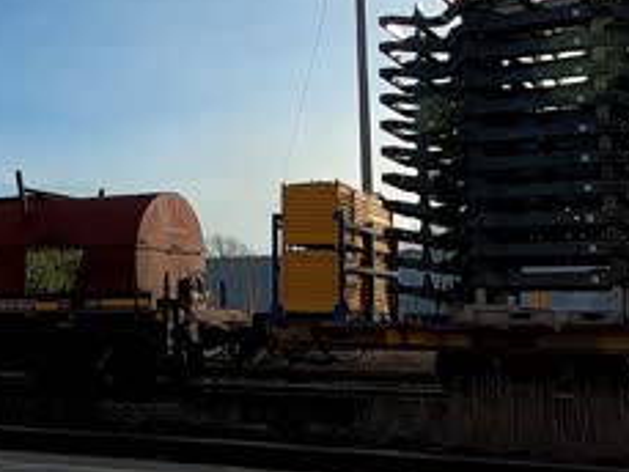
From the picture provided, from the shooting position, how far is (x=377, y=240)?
16.8 metres

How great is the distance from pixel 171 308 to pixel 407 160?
13.6 feet

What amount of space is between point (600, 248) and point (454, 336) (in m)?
1.73

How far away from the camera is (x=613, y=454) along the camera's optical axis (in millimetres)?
11431

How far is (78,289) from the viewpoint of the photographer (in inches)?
674

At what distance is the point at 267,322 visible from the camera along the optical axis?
1542cm

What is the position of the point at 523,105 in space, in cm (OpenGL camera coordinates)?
(222, 140, -1346)

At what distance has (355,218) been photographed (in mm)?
17509

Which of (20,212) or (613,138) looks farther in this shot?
(20,212)

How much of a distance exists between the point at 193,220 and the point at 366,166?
11.6 meters

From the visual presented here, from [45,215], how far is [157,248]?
1.81 metres

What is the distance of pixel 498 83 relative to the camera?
1369 cm

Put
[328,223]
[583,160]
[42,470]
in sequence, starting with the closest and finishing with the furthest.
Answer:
[42,470], [583,160], [328,223]

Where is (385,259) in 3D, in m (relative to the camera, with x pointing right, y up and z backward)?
(0.95, -0.31, -16.95)

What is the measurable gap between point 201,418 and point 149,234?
3.37m

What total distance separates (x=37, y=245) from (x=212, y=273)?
22043 mm

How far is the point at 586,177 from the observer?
517 inches

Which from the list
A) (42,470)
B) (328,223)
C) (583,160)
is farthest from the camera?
(328,223)

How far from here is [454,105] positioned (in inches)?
551

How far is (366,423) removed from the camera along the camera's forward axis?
1345 centimetres

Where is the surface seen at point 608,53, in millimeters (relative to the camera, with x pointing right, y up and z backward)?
(3057, 1911, -13178)

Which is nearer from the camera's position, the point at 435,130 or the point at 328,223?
the point at 435,130
